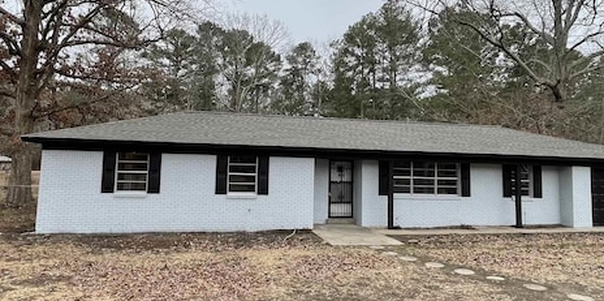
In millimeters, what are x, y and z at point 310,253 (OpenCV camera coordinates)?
(173, 1985, 7884)

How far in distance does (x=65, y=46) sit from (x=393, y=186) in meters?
12.9

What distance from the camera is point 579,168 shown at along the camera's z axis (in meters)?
12.3

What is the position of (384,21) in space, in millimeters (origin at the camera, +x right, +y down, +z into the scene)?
(5778, -8907, 28871)

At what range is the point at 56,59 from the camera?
15.8m

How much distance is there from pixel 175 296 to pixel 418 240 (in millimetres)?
6322

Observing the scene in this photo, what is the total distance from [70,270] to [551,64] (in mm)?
23389

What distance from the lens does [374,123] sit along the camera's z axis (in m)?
15.2

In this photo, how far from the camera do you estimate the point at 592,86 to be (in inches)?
1008

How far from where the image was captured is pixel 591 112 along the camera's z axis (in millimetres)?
23928

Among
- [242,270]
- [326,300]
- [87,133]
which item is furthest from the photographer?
[87,133]

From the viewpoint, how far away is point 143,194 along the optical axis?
34.0 feet

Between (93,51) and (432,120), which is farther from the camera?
(432,120)

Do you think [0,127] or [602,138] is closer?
[0,127]

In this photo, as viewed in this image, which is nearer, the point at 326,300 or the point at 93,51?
the point at 326,300

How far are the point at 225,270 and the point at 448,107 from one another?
895 inches

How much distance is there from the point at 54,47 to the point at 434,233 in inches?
571

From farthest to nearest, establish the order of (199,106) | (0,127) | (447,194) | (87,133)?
(199,106) → (0,127) → (447,194) → (87,133)

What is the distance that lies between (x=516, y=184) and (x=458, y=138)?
230 cm

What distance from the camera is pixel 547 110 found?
804 inches

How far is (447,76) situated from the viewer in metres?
26.5

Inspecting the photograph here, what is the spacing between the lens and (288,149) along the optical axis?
10.8 metres

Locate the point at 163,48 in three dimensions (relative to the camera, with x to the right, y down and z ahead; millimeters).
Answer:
(-9380, -6877, 29075)
